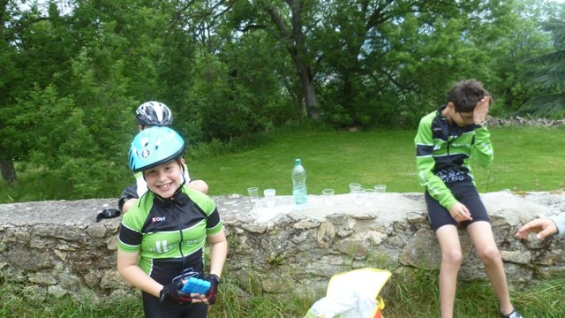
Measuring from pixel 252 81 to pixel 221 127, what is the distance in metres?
1.92

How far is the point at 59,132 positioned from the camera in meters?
6.79

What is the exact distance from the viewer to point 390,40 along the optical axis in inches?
531

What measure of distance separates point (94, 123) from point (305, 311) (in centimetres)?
557

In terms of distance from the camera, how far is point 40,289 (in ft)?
10.5

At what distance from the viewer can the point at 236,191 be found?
931 cm

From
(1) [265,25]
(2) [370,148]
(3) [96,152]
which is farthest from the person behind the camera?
(1) [265,25]

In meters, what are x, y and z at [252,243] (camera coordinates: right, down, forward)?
(-0.22, 0.61, 3.13)

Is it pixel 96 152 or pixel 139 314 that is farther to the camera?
pixel 96 152

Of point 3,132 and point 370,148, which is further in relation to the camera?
point 370,148

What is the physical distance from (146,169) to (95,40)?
6751 millimetres

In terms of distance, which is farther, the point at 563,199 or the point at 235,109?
the point at 235,109

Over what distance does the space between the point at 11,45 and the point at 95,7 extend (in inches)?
63.4

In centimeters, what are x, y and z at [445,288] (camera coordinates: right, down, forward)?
(102, 81, 274)

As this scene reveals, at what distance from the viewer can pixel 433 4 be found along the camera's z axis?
47.0 ft

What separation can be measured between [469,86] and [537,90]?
19849 mm

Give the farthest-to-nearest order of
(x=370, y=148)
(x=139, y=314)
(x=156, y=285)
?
(x=370, y=148) > (x=139, y=314) > (x=156, y=285)

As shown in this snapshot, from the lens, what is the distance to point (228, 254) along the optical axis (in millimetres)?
3135

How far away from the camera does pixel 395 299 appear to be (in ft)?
9.97

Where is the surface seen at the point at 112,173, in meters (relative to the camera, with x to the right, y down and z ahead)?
(-2.76, 0.24, 7.09)

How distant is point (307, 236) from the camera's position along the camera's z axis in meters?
3.10

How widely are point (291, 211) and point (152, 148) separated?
1.41 metres

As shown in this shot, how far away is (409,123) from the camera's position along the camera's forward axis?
1565 cm
